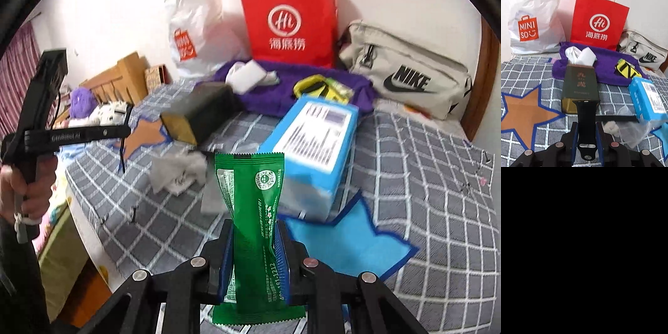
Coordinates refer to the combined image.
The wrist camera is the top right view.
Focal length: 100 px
**How much distance separates the camera from the purple towel @ (605,67)? (Unit: millimeters) Tell me briefly.**
Looking through the camera, the purple towel @ (605,67) is about 404 mm away.

**Give me the depth of the spot at pixel (657,148). (Unit: millimeters) Tell me briefly.**
The estimated depth of the spot at pixel (657,148) from the camera is 188 mm.

**Work out how far the red bag @ (598,21) is from the camera's viewpoint. (Unit: millimeters) Tell me briefly.**
Measured from the camera, the red bag @ (598,21) is 380 mm away.

**Measure how far the Miniso bag @ (530,25) and the blue tissue pack @ (646,98) are from each other. (Unit: millimeters) Tell me briefly.**
distance from the Miniso bag @ (530,25) to the blue tissue pack @ (646,98) is roughly 441 mm

**What is the distance between the camera and the Miniso bag @ (530,25)? (Unit: millimeters) Tell me briefly.**
The camera sees the Miniso bag @ (530,25) at a depth of 284 mm.

